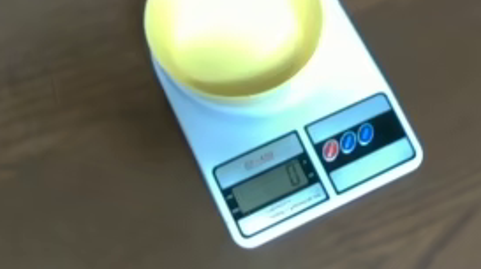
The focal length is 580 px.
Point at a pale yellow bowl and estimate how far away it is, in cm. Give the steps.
Pixel: (235, 9)
Edge pixels: (145, 19), (321, 19)
Size in pixels = 321 - 145 = 176 px
Real size ~ 11.8 cm
Depth = focal length * real size / size in pixels = 580 * 11.8 / 176 = 38.9 cm
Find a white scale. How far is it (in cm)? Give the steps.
Pixel: (298, 153)
Edge pixels: (188, 145), (367, 53)
Size in pixels = sqrt((367 - 188)**2 + (145 - 53)**2) = 201 px
Real size ~ 15.1 cm
Depth = focal length * real size / size in pixels = 580 * 15.1 / 201 = 43.6 cm
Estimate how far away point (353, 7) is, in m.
0.48
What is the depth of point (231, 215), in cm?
39.8
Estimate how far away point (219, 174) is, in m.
0.40
